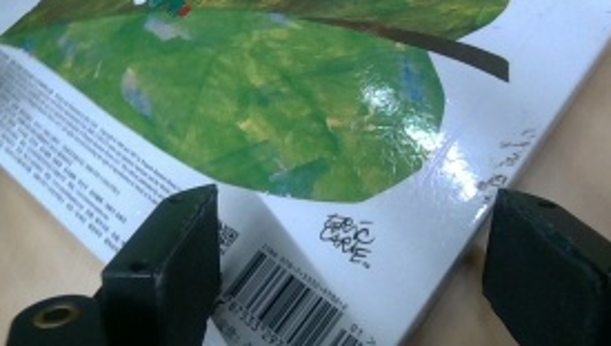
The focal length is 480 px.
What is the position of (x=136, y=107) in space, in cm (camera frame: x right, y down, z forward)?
(-4.3, -1.7, 12.5)

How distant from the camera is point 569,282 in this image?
6.9 centimetres

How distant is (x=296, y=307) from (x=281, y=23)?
7.1 cm

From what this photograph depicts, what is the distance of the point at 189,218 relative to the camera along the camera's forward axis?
0.262ft

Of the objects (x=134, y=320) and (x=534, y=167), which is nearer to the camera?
(x=134, y=320)

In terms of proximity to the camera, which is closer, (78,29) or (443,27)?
(443,27)

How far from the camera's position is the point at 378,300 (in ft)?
0.29

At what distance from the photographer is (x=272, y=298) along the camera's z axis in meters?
0.09

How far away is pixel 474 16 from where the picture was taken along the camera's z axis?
0.11 metres

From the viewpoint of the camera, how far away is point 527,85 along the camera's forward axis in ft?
0.32

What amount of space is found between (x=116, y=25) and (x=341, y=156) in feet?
0.28

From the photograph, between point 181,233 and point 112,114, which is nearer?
point 181,233

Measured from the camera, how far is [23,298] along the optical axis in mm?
130

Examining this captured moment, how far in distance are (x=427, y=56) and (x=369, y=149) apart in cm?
2.5

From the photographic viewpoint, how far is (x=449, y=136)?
9.7cm

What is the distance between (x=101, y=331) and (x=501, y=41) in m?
0.09

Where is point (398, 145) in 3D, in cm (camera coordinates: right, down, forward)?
(1.9, -0.5, 9.8)
